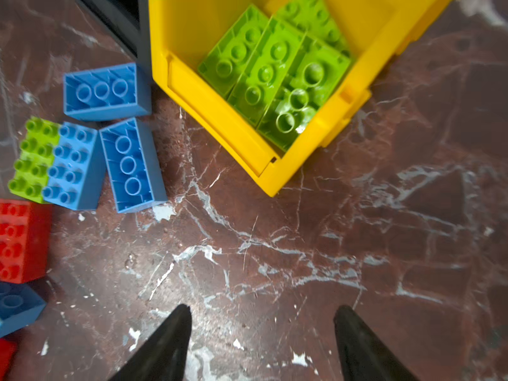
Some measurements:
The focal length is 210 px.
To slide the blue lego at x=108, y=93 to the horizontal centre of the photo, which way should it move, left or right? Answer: right
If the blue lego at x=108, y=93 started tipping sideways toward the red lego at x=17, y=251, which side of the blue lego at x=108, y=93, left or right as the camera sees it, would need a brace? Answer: left
